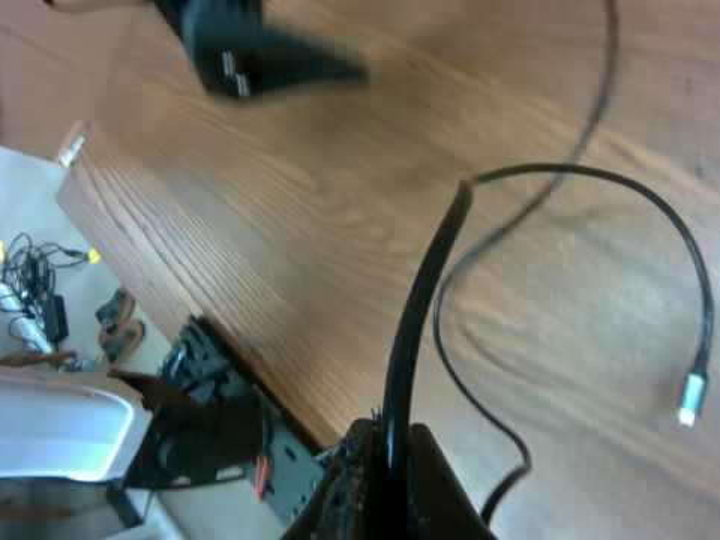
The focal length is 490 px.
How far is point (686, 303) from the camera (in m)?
0.33
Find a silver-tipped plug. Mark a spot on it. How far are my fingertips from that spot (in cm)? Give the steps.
Where the fingertips would meet: at (401, 446), depth ~ 9.5 cm
Silver-tipped plug: at (695, 387), depth ~ 32.5 cm
Ahead = object depth - fingertip depth = 32.5 - 9.5 = 23.0 cm
Right of the fingertips ~ 19.8 cm
Down from the fingertips ~ 4.6 cm
Distance = sqrt(ahead**2 + right**2 + down**2) = sqrt(23.0**2 + 19.8**2 + 4.6**2) = 30.7 cm
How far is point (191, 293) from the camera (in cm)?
57.8
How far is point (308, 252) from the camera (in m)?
0.50
